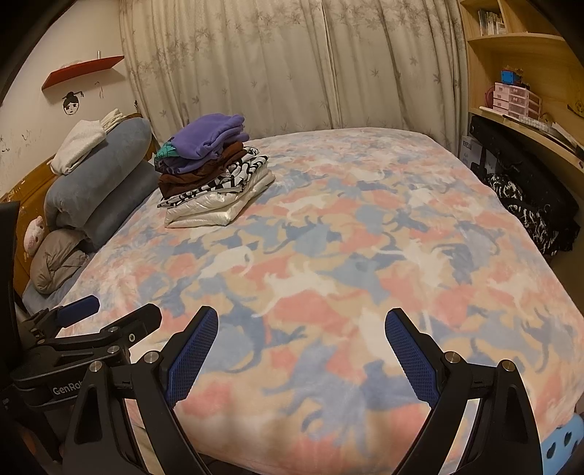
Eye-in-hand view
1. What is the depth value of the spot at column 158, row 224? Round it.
Roughly 64 cm
